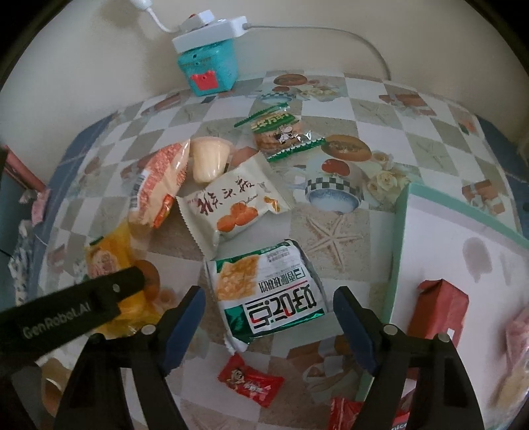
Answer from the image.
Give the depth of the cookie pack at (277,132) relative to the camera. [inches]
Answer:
Approximately 7 inches.
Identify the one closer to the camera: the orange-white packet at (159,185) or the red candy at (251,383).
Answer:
The red candy.
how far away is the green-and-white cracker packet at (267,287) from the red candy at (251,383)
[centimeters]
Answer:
Approximately 7 centimeters.
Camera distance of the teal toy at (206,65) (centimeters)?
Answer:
Approximately 21 centimeters.
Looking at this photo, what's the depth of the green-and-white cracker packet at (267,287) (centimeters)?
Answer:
Approximately 12 centimeters.
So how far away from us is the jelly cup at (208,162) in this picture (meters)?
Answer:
Approximately 0.17 meters.
